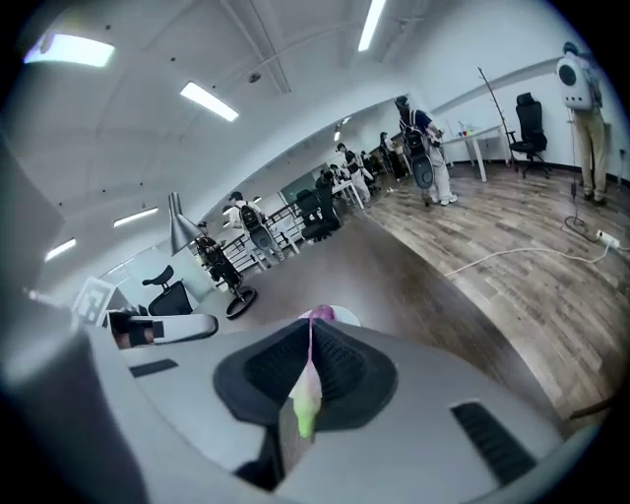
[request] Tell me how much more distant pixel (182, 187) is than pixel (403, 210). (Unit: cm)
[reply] 107
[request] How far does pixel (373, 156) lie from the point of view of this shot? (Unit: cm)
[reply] 420
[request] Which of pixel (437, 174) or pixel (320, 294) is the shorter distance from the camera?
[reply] pixel (320, 294)
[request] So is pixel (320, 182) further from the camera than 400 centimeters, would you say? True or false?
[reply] false
